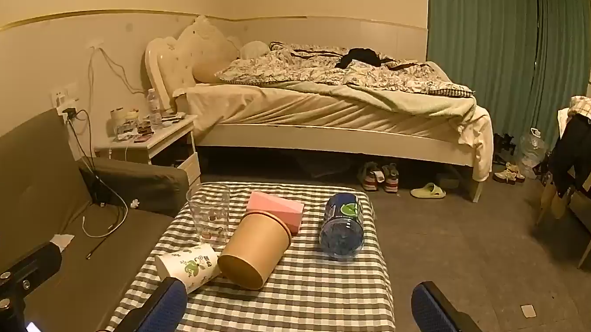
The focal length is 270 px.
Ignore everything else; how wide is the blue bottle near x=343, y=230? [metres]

Something like 0.063 metres.

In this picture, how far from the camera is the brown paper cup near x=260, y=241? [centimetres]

About 36.3 centimetres.

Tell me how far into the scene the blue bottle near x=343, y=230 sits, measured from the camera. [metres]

It's about 0.419 metres away.

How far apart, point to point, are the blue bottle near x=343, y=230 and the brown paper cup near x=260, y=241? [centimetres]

Close to 13.4 centimetres.

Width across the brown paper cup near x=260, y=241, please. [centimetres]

7.4 centimetres or so.

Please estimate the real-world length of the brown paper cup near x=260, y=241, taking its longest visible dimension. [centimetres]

around 11.3 centimetres

